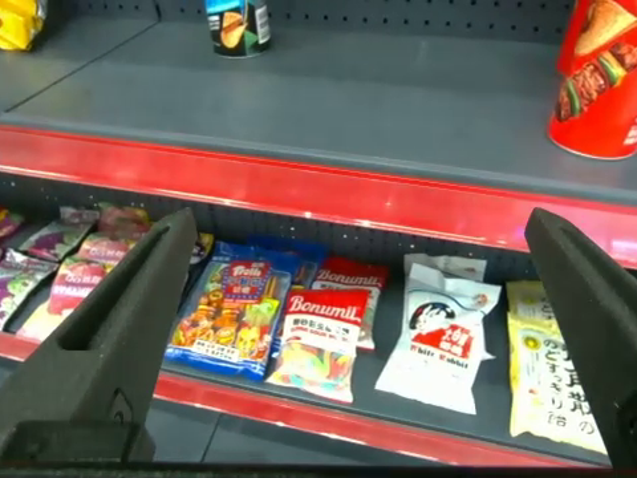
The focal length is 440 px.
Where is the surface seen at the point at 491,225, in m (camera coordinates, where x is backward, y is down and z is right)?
(-0.302, -0.010, 0.122)

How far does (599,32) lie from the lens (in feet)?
0.912

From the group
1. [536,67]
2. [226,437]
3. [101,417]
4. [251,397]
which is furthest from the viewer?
[226,437]

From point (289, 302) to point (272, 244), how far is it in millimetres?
162

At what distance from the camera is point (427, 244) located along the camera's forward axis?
0.781m

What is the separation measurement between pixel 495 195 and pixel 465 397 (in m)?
0.402

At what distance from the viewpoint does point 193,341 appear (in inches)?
26.32

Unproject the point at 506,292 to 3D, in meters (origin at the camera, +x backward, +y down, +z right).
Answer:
(-0.728, 0.091, 0.318)

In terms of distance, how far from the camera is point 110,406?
78 millimetres

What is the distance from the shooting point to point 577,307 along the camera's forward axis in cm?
9.7

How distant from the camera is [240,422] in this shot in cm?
100.6

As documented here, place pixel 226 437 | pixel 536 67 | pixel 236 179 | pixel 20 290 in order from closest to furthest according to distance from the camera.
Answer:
pixel 236 179, pixel 536 67, pixel 20 290, pixel 226 437

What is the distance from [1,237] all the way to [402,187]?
0.934 metres

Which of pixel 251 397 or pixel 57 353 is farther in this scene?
pixel 251 397

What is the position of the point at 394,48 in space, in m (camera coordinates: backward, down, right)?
(-0.493, -0.217, 0.088)

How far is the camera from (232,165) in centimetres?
33.3

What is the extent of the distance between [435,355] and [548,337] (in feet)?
0.568

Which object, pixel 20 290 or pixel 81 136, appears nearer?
pixel 81 136

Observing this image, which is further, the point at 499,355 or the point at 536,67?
the point at 499,355

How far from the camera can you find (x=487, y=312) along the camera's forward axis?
0.696 m

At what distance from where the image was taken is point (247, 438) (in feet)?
3.265

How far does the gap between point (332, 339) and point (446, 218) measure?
396mm

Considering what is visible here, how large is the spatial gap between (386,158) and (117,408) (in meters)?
0.266
